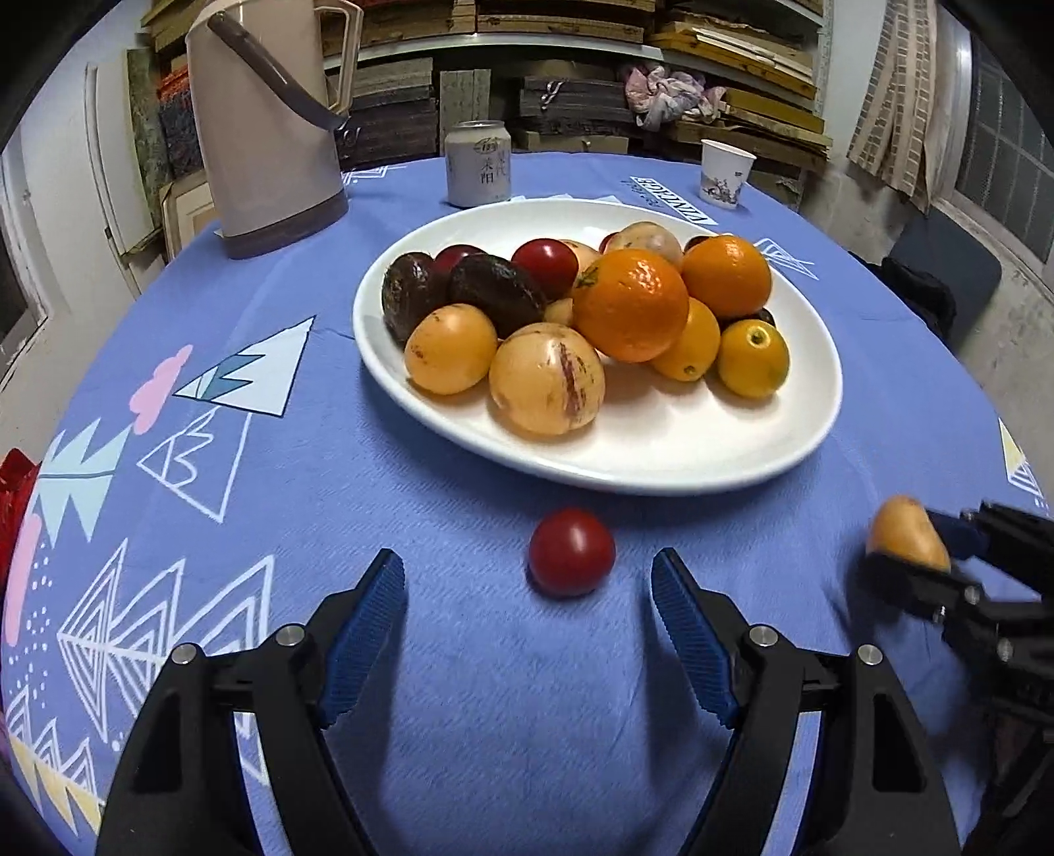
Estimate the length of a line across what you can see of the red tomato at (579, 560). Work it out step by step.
Real size ≈ 2.6 cm
Edges: (532, 536), (608, 575)
Apparent size = √((608 - 532)² + (575 - 536)²) = 85 px
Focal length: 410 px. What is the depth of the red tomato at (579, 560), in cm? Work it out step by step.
Depth = focal length × real size / apparent size = 410 × 2.6 / 85 = 12.5 cm
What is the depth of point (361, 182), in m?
0.434
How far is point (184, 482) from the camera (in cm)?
15.0
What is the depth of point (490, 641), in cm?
11.9
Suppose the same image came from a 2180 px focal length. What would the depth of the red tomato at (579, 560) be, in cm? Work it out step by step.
Depth = focal length × real size / apparent size = 2180 × 2.6 / 85 = 66.7 cm
